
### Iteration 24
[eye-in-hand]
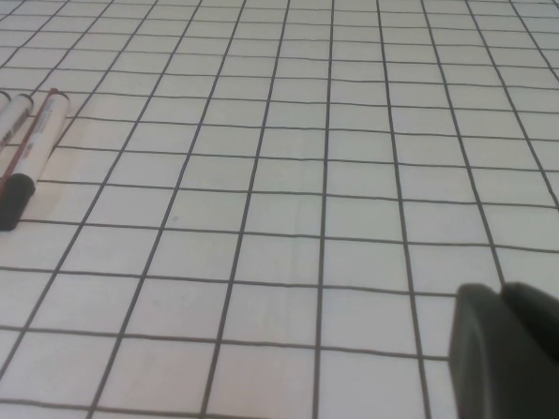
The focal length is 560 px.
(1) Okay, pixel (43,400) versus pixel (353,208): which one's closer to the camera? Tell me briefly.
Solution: That would be pixel (43,400).
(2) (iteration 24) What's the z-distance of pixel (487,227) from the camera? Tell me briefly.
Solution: The depth is 33.7 cm.
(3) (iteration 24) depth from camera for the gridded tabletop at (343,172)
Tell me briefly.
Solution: Close to 38.0 cm.

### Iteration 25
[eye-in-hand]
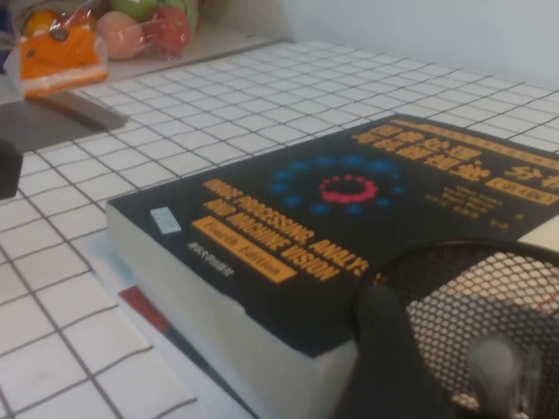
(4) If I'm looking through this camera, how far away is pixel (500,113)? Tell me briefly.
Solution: The depth is 65.2 cm.
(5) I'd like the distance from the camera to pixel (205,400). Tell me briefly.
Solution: The depth is 27.5 cm.
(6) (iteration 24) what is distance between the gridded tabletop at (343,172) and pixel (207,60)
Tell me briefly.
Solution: Roughly 20.2 cm in a straight line.

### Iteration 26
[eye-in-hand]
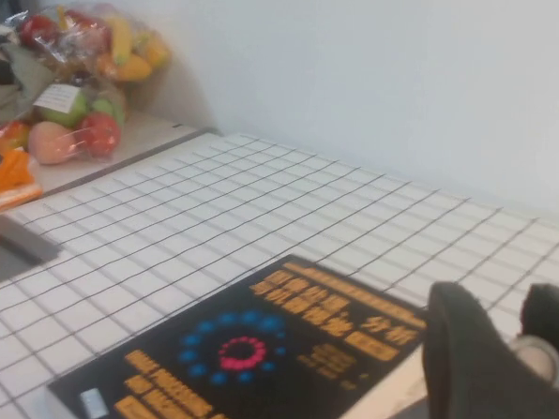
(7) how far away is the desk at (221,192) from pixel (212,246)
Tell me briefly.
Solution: 17.8 cm or so.
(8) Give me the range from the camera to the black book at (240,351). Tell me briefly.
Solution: About 44.9 cm from the camera.
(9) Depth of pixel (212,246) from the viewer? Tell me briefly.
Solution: It's 72.8 cm away.
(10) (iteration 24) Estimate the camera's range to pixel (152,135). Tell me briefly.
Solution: I'd estimate 41.6 cm.
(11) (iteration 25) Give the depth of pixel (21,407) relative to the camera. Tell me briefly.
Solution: It's about 27.6 cm away.

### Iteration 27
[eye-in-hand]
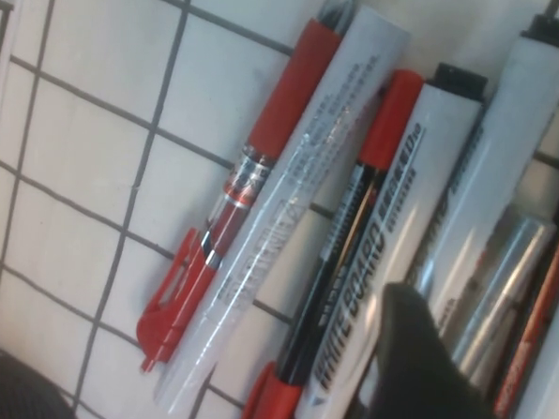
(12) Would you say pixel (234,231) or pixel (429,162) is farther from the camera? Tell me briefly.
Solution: It's pixel (234,231).
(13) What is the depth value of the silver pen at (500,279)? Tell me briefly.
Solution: The depth is 15.6 cm.
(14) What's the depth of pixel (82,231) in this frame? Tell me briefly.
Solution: Somewhere near 21.2 cm.
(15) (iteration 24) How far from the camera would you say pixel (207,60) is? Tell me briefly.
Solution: Roughly 51.2 cm.
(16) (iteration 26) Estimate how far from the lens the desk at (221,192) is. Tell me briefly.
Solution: I'd say 89.0 cm.
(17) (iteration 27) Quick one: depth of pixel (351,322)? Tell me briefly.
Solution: Its depth is about 16.5 cm.
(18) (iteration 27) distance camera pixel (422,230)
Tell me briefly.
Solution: It's 15.5 cm away.
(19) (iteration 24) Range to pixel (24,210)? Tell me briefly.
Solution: About 35.1 cm.
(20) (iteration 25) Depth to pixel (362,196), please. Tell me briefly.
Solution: Approximately 34.0 cm.
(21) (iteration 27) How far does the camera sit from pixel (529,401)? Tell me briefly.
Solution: I'd estimate 15.2 cm.
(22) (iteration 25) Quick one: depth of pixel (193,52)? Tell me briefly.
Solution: I'd estimate 103.7 cm.
